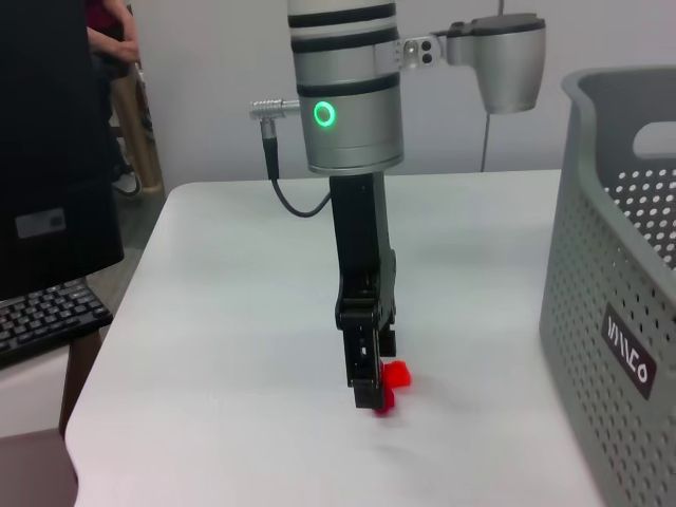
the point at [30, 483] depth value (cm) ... 66.3
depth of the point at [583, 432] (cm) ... 37.8
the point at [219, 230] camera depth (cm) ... 64.5
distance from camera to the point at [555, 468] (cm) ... 38.3
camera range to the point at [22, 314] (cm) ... 85.6
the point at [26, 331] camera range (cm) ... 82.4
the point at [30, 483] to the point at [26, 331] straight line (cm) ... 22.8
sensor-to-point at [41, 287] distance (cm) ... 77.6
